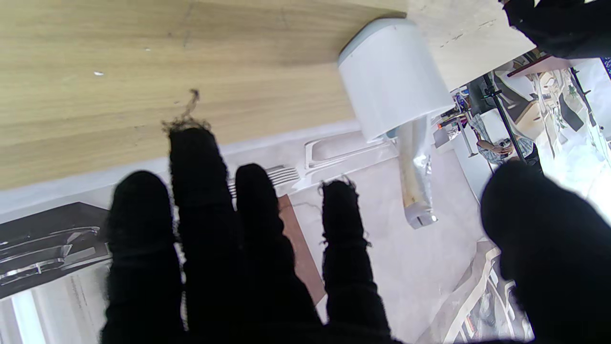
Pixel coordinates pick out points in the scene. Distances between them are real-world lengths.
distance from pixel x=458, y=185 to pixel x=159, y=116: 45.5 inches
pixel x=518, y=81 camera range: 56.8 inches
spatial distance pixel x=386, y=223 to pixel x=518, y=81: 53.3 inches
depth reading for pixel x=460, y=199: 41.9 inches
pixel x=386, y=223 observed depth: 30.6 inches
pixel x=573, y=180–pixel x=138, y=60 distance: 88.5 inches
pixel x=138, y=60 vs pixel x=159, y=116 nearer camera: pixel x=138, y=60
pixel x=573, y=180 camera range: 61.1 inches
